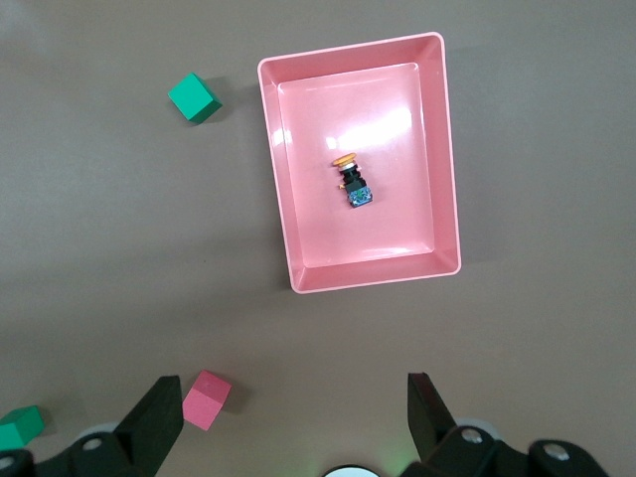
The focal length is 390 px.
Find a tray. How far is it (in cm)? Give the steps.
Pixel: (448, 179)
Endpoints: (349, 47), (385, 283)
Size in the image = √((385 - 349)² + (283 - 47)²) = 239 px
Physical size ≈ 32.7 cm
Depth = focal length × physical size / size in the image = 390 × 32.7 / 239 = 53.4 cm
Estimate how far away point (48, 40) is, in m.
0.587
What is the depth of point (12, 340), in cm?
68.8
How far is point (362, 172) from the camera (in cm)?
61.3
